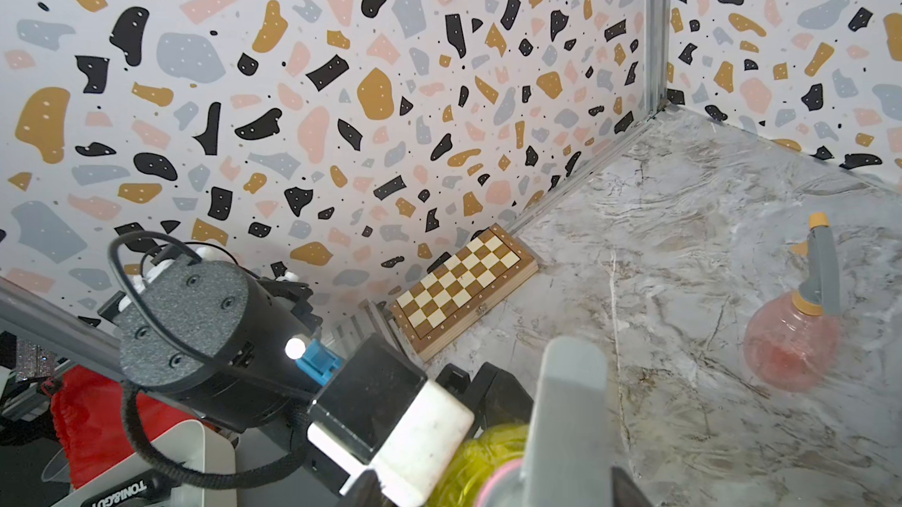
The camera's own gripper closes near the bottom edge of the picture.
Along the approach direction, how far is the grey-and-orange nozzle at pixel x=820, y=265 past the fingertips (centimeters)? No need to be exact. 27 centimeters
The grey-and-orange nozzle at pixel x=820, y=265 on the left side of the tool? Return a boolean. false
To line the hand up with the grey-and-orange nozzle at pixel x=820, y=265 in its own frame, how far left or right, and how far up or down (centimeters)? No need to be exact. right: 30 centimeters, down: 8 centimeters
